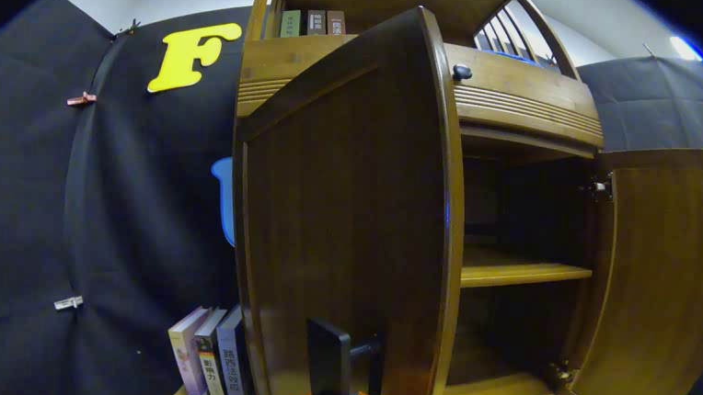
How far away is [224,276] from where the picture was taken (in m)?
0.741

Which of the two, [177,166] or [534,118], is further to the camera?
[177,166]

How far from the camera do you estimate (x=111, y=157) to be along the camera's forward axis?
2.199 feet

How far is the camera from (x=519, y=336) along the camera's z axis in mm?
536

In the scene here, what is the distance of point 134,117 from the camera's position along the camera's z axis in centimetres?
70.1

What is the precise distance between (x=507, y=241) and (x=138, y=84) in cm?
120.0

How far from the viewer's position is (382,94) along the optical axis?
0.483ft

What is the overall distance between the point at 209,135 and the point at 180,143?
8.9 cm

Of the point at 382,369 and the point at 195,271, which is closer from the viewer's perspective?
the point at 382,369

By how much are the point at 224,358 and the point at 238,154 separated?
0.421 meters

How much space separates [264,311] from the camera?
30.0 cm

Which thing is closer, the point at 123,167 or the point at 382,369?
the point at 382,369

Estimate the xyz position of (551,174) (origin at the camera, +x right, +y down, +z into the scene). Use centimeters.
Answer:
(40.2, -7.8, 49.9)

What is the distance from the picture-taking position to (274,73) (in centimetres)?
34.5

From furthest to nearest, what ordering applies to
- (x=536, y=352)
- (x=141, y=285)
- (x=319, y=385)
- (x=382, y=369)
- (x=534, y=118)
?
(x=141, y=285)
(x=536, y=352)
(x=534, y=118)
(x=382, y=369)
(x=319, y=385)

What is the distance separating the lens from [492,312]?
69.3cm

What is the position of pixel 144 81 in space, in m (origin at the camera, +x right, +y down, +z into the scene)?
(-0.641, -0.479, 0.714)

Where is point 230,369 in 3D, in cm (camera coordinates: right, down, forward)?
(-23.2, 36.3, 43.4)

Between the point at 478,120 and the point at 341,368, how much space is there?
0.366m

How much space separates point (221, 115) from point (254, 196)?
0.584m

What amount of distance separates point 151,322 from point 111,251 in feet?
0.928

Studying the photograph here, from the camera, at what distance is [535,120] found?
1.172ft

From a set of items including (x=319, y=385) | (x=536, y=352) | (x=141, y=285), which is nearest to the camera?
(x=319, y=385)
